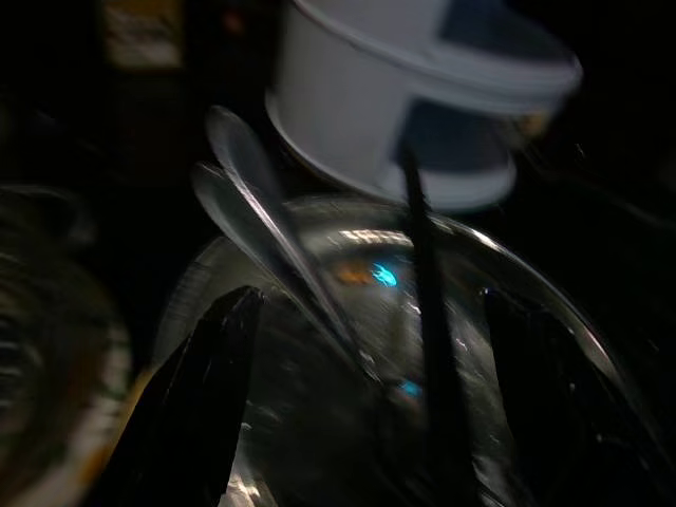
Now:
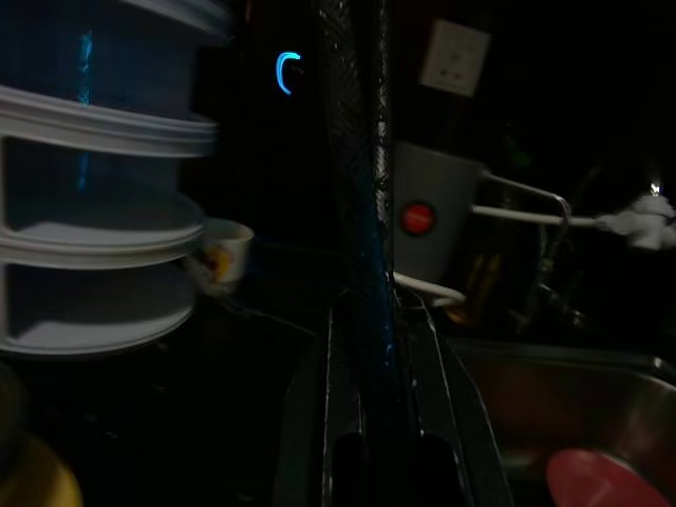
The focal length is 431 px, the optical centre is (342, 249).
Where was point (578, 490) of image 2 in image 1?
out of view
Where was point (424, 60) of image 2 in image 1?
out of view
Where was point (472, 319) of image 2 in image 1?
out of view
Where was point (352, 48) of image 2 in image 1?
moved
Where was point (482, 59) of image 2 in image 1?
out of view
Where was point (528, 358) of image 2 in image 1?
out of view
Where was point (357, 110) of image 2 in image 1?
moved
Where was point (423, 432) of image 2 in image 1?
on the gripper
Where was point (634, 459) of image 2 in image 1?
out of view
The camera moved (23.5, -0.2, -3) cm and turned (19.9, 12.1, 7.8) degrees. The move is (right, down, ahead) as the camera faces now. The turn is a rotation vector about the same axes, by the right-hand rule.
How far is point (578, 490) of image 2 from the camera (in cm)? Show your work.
Match in image 1: out of view, so can't triangulate
Estimated depth ≈ 66.1 cm
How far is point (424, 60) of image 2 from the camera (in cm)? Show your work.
Match in image 1: out of view, so can't triangulate
Estimated depth ≈ 56.7 cm
